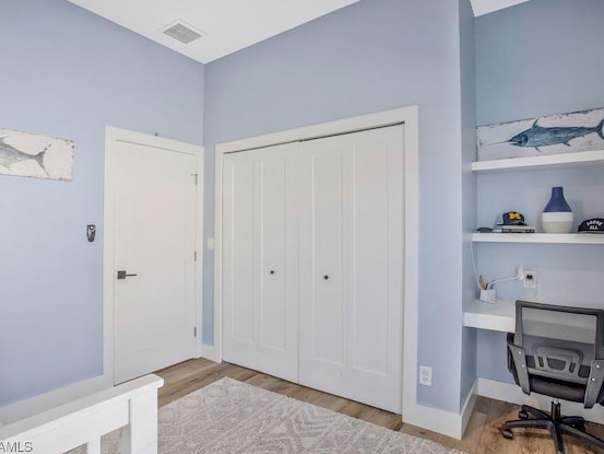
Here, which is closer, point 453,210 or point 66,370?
point 453,210

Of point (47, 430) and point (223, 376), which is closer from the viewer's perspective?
point (47, 430)

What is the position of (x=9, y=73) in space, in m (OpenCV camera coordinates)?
(-1.91, -1.00, 2.35)

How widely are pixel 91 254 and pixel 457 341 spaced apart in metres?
2.68

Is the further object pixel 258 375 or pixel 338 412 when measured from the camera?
pixel 258 375

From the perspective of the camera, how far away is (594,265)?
2.31 metres

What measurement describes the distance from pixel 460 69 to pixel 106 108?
2611mm

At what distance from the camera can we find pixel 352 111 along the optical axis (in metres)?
2.61

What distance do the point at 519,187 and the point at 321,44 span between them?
6.00 ft

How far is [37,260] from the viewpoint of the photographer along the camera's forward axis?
8.14 ft

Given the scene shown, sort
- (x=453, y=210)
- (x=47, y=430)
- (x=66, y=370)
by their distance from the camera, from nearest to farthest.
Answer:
(x=47, y=430)
(x=453, y=210)
(x=66, y=370)

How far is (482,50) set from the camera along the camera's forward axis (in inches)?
106

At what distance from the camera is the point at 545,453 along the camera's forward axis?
200 cm

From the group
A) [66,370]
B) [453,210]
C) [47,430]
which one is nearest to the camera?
[47,430]

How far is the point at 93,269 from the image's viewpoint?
9.08ft

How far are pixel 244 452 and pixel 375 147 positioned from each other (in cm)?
208

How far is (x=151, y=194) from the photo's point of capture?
124 inches

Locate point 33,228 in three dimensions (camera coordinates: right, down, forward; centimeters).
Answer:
(-183, 1, 246)

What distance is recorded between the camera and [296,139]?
290 cm

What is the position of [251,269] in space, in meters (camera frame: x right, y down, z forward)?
(-0.45, 0.38, 3.21)

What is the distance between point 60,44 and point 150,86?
2.28 feet

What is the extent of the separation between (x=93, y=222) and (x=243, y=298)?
1365mm

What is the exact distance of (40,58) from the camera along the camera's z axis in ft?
8.17
